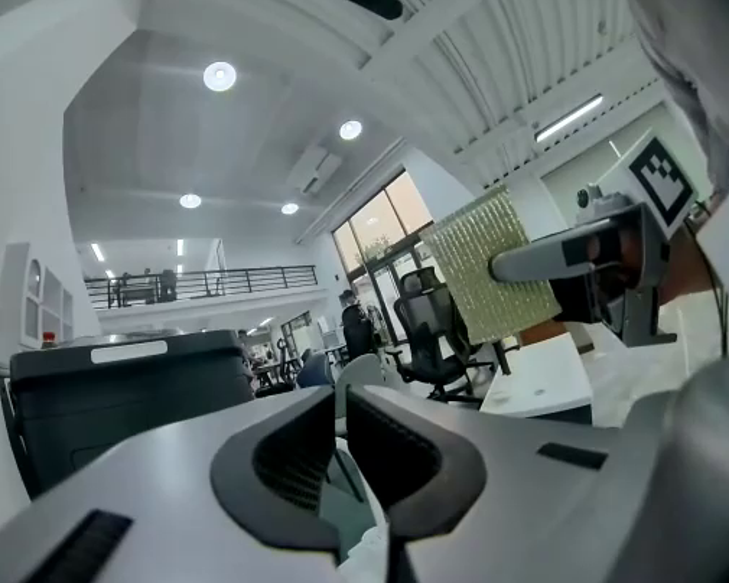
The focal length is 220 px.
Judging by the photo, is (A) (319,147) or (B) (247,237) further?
(B) (247,237)

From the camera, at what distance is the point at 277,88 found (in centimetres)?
253.3

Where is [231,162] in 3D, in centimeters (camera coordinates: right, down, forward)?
(-266.7, -266.2, 354.9)

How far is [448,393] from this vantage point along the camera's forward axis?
1.737m

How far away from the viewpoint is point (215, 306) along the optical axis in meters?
4.684

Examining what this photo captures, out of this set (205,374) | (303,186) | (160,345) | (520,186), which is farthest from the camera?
(303,186)

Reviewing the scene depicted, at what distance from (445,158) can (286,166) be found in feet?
11.892

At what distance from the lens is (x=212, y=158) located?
10.588 feet

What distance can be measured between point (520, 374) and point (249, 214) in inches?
252.52

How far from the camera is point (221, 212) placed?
474.0cm

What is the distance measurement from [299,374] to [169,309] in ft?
14.002

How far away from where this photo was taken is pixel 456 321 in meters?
1.703

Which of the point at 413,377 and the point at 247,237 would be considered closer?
the point at 413,377

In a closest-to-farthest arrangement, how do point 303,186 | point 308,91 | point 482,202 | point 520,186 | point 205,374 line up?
point 482,202 < point 205,374 < point 308,91 < point 520,186 < point 303,186

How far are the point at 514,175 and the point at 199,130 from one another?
6002 mm

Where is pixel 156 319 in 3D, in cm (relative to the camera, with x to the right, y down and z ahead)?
(-461.4, 69.2, 362.2)

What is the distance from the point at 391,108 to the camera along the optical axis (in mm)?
1384

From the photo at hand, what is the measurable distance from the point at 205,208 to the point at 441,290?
5.612 metres

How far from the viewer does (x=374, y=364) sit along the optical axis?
1203mm

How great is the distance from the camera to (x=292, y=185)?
4944mm

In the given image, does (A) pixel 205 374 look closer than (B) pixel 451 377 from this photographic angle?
Yes

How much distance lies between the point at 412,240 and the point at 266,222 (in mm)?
4220

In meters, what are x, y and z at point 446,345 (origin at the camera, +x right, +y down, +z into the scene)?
(0.609, 0.399, 1.564)
